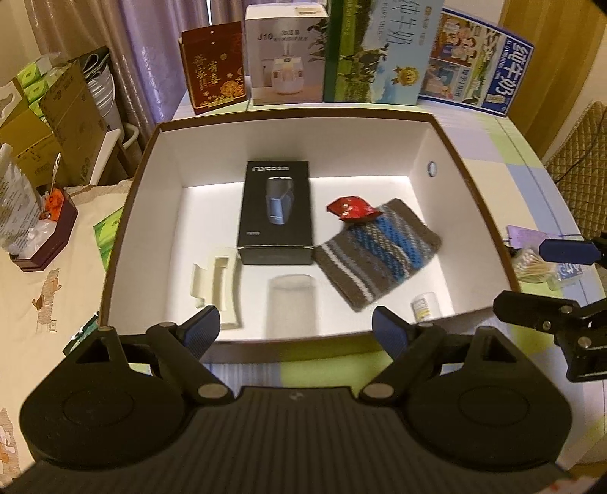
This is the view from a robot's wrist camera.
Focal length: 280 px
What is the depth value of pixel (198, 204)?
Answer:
0.365 metres
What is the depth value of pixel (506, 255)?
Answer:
0.201 metres
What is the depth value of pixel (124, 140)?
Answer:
1.277 metres
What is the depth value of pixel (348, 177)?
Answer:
0.390 metres
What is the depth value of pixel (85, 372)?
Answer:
0.056 metres
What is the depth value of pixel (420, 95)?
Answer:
0.521 metres
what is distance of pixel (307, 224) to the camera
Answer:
0.298 metres
